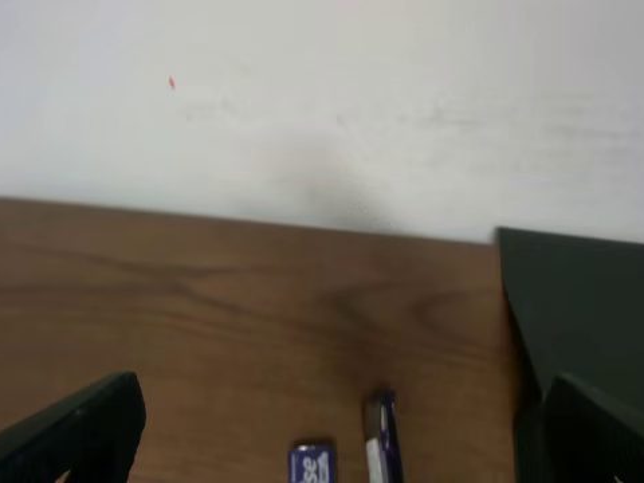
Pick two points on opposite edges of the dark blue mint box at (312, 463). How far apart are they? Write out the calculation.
Real span ≈ 3.8 cm
Edge pixels: (289, 463), (334, 463)
Span in pixels = 334 - 289 = 45 px
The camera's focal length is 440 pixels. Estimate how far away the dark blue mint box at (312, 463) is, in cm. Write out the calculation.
Distance = focal length * real span / span in pixels = 440 * 3.8 / 45 = 37.2 cm
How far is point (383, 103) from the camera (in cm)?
44.0
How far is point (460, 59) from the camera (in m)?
0.395
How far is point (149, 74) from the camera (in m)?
0.447
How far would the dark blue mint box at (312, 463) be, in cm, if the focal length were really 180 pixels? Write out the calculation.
Distance = focal length * real span / span in pixels = 180 * 3.8 / 45 = 15.2 cm
